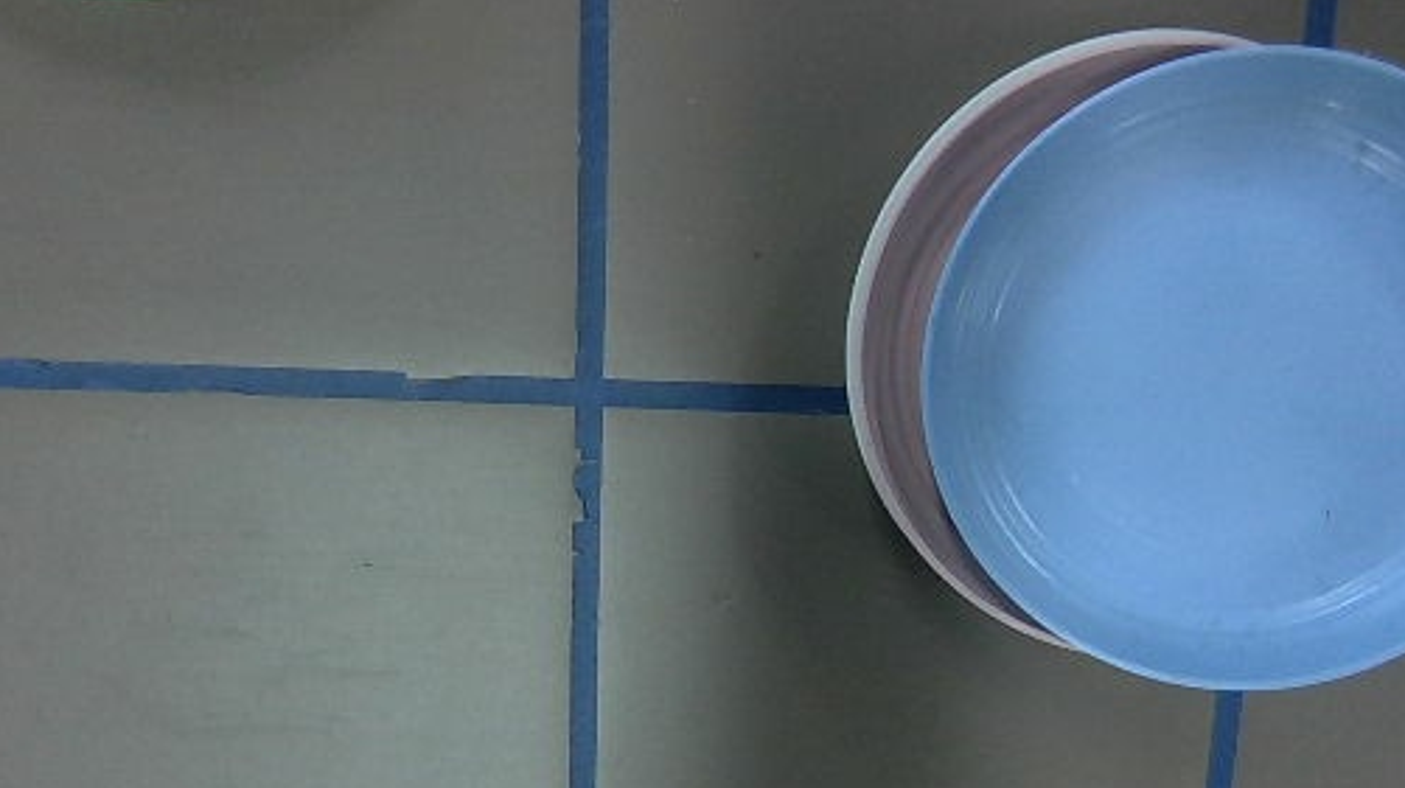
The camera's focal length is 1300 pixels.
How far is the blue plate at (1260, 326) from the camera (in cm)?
40.5
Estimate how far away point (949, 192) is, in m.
0.43
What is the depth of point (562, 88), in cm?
43.8
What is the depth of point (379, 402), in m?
0.46
